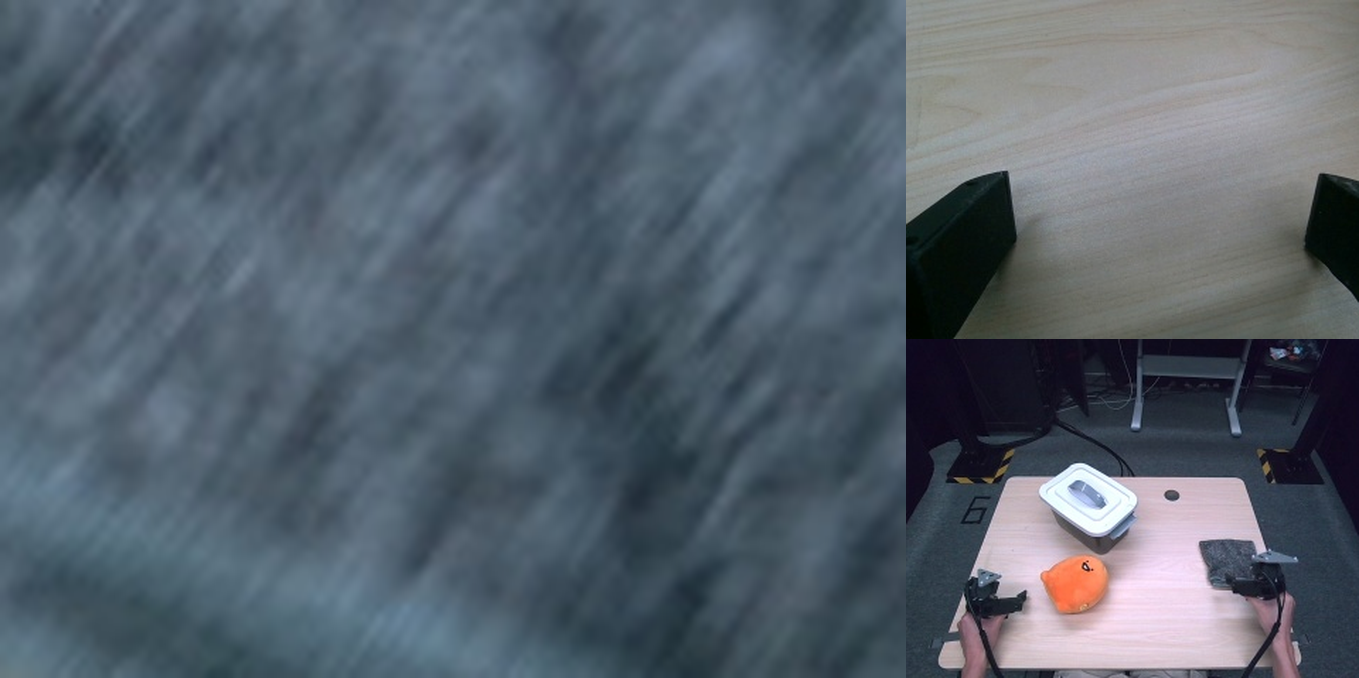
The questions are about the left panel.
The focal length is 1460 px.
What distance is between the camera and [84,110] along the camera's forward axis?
148 millimetres

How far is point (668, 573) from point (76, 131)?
2.84 inches

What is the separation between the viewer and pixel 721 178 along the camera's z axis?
0.148m

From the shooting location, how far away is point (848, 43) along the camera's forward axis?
15.7 cm

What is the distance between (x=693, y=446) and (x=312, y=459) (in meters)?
0.033

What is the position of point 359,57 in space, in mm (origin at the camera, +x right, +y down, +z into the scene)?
(-10, -30, 154)

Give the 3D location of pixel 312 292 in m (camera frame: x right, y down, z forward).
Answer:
(-0.014, -0.005, 0.138)

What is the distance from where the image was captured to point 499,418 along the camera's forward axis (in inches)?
5.20

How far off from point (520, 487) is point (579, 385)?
11 mm

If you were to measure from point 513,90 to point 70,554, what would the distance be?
0.065 meters

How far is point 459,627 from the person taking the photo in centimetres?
12.3

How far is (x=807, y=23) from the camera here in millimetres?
158

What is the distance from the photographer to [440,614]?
4.88 inches

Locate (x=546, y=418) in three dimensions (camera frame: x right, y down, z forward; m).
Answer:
(0.008, 0.007, 0.132)

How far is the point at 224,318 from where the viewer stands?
0.447 feet

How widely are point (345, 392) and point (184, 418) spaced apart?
0.015 m

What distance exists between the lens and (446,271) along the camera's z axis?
14.0cm
